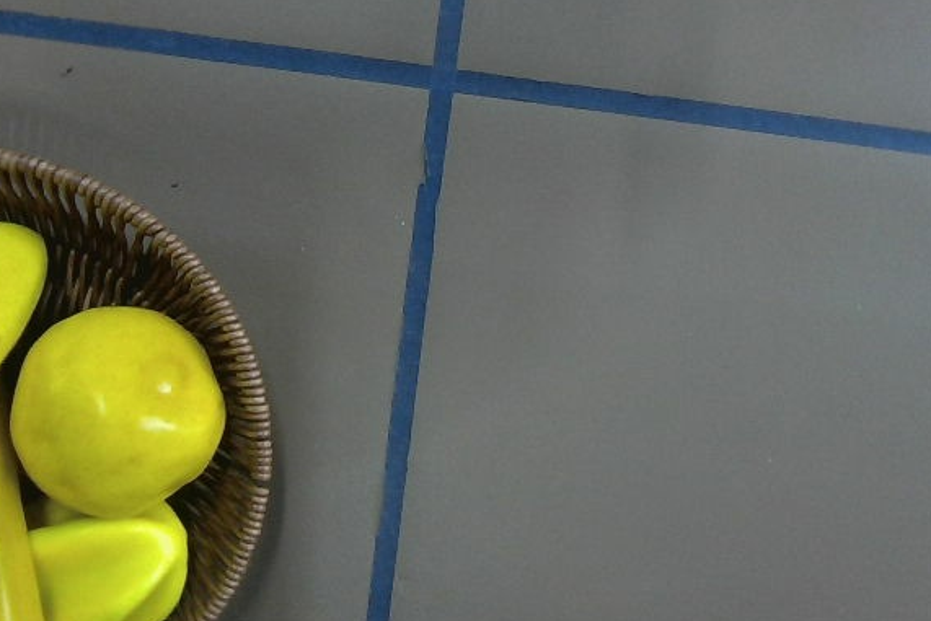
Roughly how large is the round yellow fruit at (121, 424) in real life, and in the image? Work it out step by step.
Real span ≈ 7.3 cm
Edge pixels: (68, 318), (159, 498)
Span in the image = √((159 - 68)² + (498 - 318)²) = 202 px
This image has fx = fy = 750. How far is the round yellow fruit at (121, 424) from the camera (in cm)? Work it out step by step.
Distance = focal length · real span / span in the image = 750 · 7.3 / 202 = 27.1 cm
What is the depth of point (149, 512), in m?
0.284
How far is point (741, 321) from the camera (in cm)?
34.4
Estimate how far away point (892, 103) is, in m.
0.339
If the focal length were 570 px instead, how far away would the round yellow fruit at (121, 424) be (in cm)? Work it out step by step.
Distance = focal length · real span / span in the image = 570 · 7.3 / 202 = 20.6 cm
